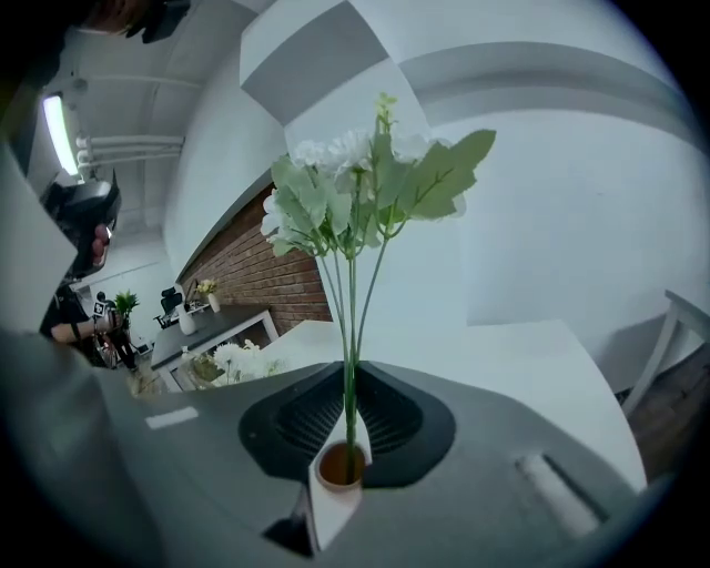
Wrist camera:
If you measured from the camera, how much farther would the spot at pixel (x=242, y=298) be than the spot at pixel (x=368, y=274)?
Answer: The gap is 84.1 centimeters.
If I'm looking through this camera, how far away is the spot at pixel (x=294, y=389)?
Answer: About 6.5 centimeters.
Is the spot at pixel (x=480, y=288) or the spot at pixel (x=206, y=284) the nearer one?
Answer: The spot at pixel (x=480, y=288) is closer to the camera.
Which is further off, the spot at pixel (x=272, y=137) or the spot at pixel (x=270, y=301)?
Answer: The spot at pixel (x=270, y=301) is further.
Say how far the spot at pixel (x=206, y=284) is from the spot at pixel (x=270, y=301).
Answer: Roughly 73.7 centimeters.
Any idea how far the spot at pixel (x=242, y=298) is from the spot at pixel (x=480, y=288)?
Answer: About 160.9 centimeters apart.
